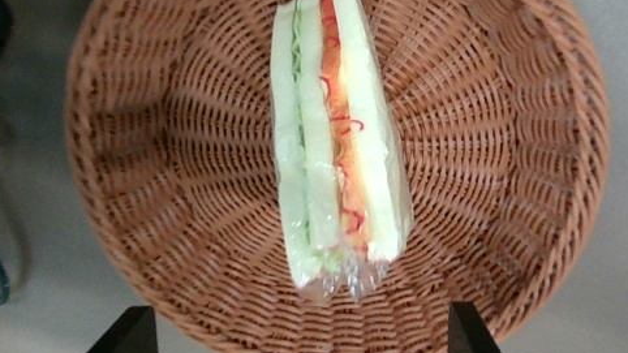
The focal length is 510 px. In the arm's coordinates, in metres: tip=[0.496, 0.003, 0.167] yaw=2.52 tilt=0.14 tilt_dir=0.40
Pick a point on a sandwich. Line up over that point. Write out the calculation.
Sandwich: at (335, 138)
Going straight down, the gripper lands at: (344, 249)
Offset right in the image ≈ -0.006 m
Offset up in the image ≈ 0.038 m
Image right, in the arm's axes = (cos(yaw), sin(yaw)) = (cos(2.52), sin(2.52)) = (-0.813, 0.582)
Image up, in the arm's axes = (-sin(yaw), cos(yaw)) = (-0.582, -0.813)
Move = offset right * image right + offset up * image up = -0.006 * (-0.813, 0.582) + 0.038 * (-0.582, -0.813) = (-0.017, -0.034) m
Target = tip + move = (0.496, 0.003) + (-0.017, -0.034) = (0.479, -0.031) m
Length of the move = sqrt((-0.017)^2 + (-0.034)^2) = 0.038 m
Lined up to begin with (within 0.02 m)? 0.038 >= 0.02, so no
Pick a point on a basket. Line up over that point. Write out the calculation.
Basket: at (155, 102)
Going straight down, the gripper lands at: (344, 249)
Offset right in the image ≈ -0.127 m
Offset up in the image ≈ 0.037 m
Image right, in the arm's axes = (cos(yaw), sin(yaw)) = (cos(2.52), sin(2.52)) = (-0.813, 0.582)
Image up, in the arm's axes = (-sin(yaw), cos(yaw)) = (-0.582, -0.813)
Move = offset right * image right + offset up * image up = -0.127 * (-0.813, 0.582) + 0.037 * (-0.582, -0.813) = (0.082, -0.104) m
Target = tip + move = (0.496, 0.003) + (0.082, -0.104) = (0.578, -0.101) m
Length of the move = sqrt(0.082^2 + (-0.104)^2) = 0.132 m
Lined up to begin with (within 0.02 m)? 0.132 >= 0.02, so no
